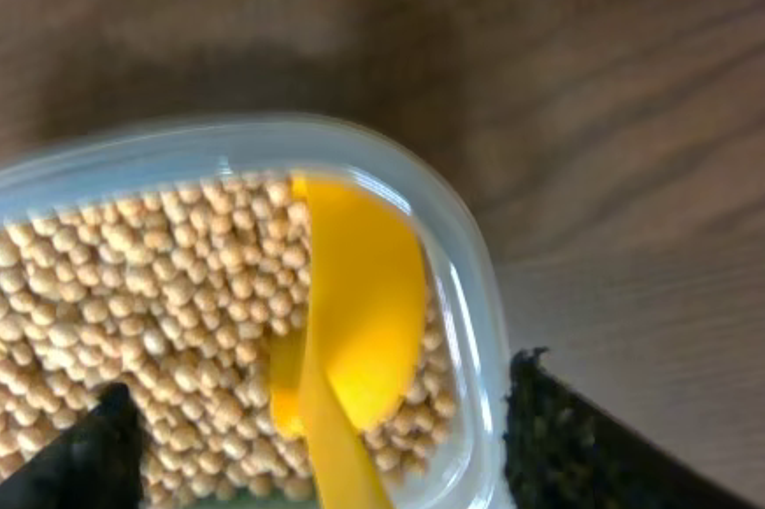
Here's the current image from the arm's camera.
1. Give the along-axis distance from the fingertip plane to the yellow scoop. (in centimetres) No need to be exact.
3 cm or so.
